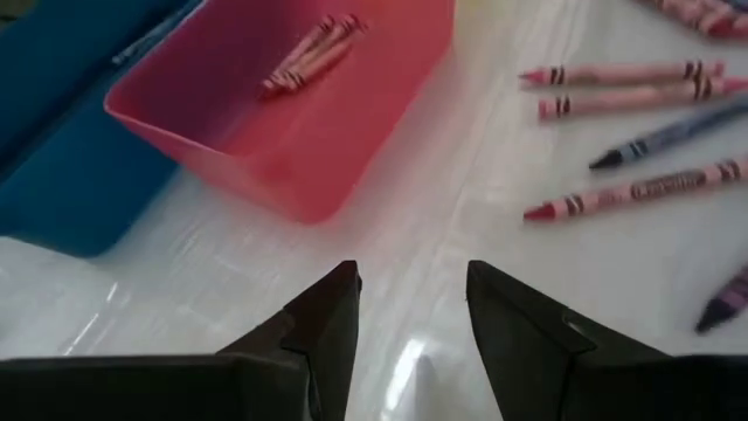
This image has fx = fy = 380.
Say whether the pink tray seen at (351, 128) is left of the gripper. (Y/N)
Y.

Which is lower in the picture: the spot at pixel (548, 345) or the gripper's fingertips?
The spot at pixel (548, 345).

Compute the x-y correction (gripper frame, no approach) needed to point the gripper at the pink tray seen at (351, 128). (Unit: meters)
left by 0.025 and up by 0.030

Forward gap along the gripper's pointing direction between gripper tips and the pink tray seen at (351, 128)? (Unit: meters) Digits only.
0.110

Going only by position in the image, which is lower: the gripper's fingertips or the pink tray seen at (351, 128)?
The gripper's fingertips.

